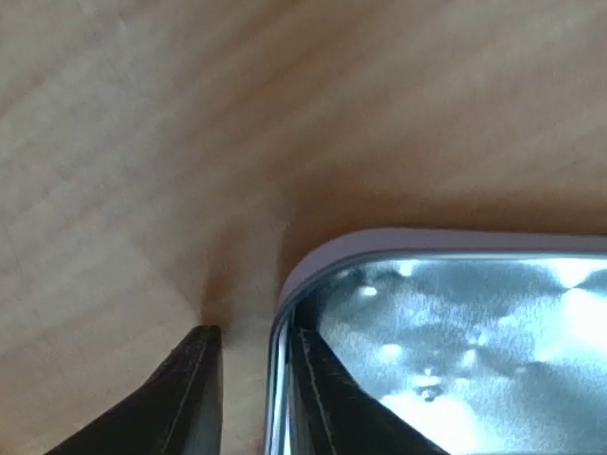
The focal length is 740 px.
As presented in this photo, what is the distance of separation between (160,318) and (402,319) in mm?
48

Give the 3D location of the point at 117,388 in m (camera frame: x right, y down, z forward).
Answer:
(-0.041, 0.036, 0.159)

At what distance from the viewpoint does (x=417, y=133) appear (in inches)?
4.86

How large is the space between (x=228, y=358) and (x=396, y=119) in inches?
2.49

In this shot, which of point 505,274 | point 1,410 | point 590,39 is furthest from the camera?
point 1,410

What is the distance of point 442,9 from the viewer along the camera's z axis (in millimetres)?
112

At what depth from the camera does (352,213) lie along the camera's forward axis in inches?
5.22

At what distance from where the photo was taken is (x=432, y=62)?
116 millimetres

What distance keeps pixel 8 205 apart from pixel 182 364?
0.046 m

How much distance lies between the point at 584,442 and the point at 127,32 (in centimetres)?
12.6

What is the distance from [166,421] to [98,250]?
0.055 metres

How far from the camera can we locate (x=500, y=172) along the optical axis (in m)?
0.128

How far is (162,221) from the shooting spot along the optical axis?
134mm

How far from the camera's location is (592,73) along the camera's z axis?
0.117 metres

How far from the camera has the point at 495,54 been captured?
0.379 ft

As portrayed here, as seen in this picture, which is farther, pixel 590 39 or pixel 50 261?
pixel 50 261

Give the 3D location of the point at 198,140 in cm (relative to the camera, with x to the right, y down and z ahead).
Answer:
(-1.8, -1.5, 12.4)

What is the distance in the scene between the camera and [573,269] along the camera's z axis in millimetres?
135

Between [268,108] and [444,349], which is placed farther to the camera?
[444,349]

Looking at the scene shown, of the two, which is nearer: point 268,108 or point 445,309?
point 268,108

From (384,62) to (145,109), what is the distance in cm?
3.9

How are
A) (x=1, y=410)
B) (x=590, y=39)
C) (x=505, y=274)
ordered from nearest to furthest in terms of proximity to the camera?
1. (x=590, y=39)
2. (x=505, y=274)
3. (x=1, y=410)

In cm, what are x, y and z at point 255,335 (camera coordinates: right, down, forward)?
(-1.0, 2.2, 15.0)
